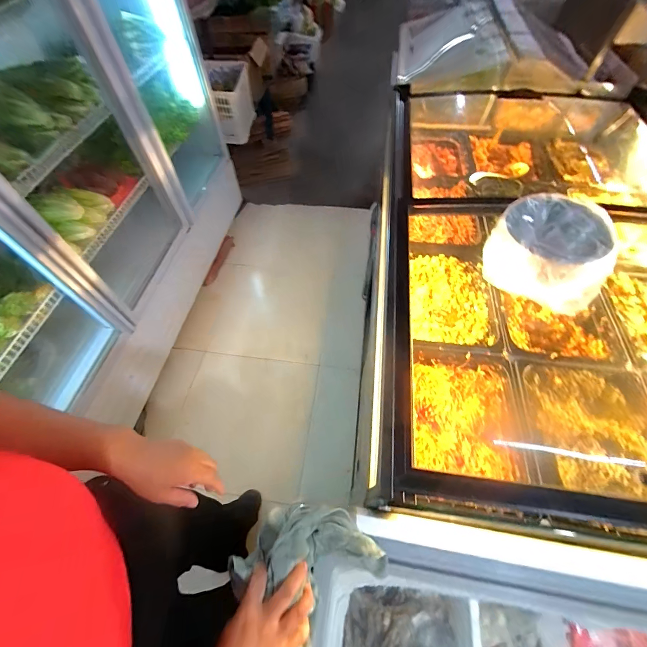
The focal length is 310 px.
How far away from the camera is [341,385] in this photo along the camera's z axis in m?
1.39

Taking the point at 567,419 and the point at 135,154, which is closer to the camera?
the point at 567,419

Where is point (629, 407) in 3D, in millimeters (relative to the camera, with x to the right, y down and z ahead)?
(626, 174, 651)

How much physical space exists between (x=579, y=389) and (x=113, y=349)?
57.26 inches

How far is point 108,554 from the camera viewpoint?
0.875 ft

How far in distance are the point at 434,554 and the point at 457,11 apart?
1960 millimetres

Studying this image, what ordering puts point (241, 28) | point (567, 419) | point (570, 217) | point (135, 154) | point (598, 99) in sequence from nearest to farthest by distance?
1. point (570, 217)
2. point (567, 419)
3. point (598, 99)
4. point (135, 154)
5. point (241, 28)

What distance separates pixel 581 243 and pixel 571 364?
0.919ft

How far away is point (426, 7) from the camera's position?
140.3 centimetres

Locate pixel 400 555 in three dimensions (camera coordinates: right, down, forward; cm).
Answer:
(11.7, 35.7, 48.3)

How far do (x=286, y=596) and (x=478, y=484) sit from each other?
300 millimetres

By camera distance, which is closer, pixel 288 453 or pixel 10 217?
pixel 10 217

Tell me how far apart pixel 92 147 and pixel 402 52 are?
1428 millimetres

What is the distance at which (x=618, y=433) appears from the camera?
61.2cm

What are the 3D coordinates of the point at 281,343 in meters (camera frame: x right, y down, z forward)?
(-0.262, 0.126, 1.892)

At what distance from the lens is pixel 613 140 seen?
3.585 ft

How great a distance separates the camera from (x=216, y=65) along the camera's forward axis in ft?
6.66

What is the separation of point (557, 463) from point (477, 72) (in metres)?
1.19

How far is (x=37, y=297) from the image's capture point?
36.45 inches

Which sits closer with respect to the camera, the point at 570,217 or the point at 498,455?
the point at 570,217

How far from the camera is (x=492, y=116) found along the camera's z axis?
3.655ft

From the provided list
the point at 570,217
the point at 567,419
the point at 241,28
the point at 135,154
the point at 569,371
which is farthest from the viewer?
the point at 241,28

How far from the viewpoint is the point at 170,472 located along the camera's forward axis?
0.39 meters
